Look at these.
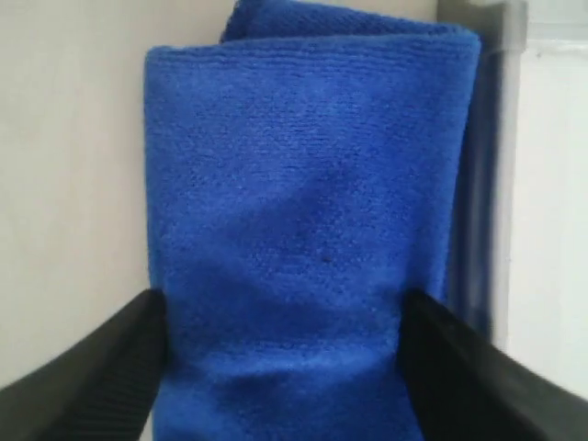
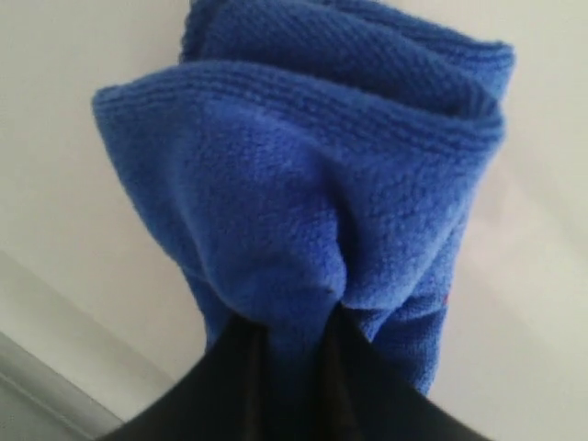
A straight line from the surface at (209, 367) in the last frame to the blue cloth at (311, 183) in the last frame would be 4.1 cm long.
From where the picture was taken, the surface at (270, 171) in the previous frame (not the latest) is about 10.4 cm away.
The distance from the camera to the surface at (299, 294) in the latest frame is 9.1 cm.
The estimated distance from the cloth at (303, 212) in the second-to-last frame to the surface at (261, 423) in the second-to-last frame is 5.3 cm.
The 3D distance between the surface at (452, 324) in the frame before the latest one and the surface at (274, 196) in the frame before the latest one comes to 4.9 cm.
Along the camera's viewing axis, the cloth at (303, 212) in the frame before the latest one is 10.6 cm out.
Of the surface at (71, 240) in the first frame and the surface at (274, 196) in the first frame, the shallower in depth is the surface at (274, 196) in the first frame.
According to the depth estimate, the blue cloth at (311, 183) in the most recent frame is 9.6 cm from the camera.
